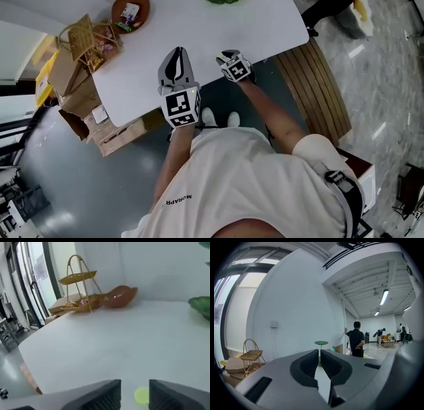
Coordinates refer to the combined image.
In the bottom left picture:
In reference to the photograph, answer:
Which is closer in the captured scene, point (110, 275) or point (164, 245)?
point (164, 245)

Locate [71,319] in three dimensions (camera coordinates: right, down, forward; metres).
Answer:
(-0.191, -0.038, 0.590)

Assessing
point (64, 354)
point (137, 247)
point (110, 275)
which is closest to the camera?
point (64, 354)

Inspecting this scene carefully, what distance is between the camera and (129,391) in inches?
6.12

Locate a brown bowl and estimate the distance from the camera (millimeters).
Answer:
[120,296], 464 millimeters

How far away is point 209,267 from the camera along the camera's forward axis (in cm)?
32.9

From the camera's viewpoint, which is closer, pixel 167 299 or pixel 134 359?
pixel 134 359

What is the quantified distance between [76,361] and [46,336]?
0.999ft

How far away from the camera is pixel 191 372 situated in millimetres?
132

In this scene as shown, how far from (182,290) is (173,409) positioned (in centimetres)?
66.4

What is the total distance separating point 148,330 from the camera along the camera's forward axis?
29.4 cm

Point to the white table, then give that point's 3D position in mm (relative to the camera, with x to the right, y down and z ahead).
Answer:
(187, 350), at (182, 57, 174)

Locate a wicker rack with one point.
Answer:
[80, 287]

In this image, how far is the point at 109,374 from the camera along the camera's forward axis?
0.201 metres

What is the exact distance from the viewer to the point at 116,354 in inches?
9.75

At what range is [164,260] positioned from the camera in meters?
0.469

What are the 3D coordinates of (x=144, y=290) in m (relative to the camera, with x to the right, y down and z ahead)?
(0.259, -0.247, 0.633)

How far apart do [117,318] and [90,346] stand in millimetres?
178

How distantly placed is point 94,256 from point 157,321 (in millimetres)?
714

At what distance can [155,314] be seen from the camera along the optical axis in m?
0.377
